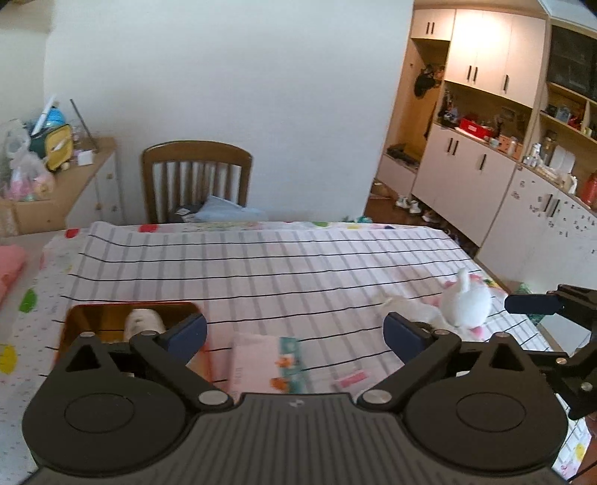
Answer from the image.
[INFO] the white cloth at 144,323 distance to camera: 24.4 centimeters
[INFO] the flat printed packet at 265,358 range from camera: 31.7 centimeters
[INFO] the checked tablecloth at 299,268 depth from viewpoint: 50.5 centimeters
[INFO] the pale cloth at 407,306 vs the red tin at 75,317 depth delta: 15.9 centimeters
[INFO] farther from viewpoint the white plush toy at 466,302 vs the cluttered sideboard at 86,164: the cluttered sideboard
